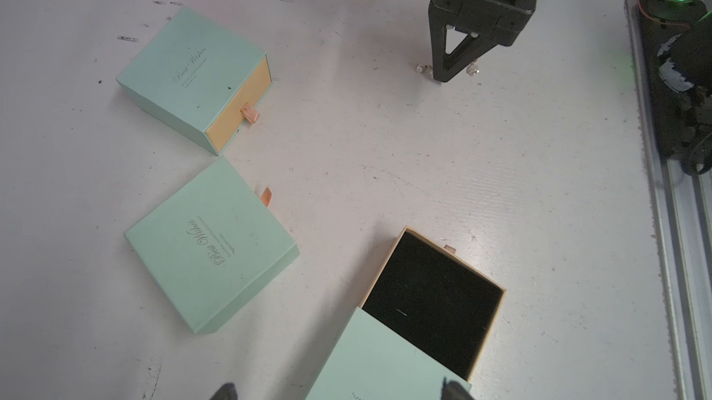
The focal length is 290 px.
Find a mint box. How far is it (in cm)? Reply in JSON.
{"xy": [198, 72], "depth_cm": 24.3}
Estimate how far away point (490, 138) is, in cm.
27.9
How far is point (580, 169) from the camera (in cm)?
27.4
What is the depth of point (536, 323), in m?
0.237
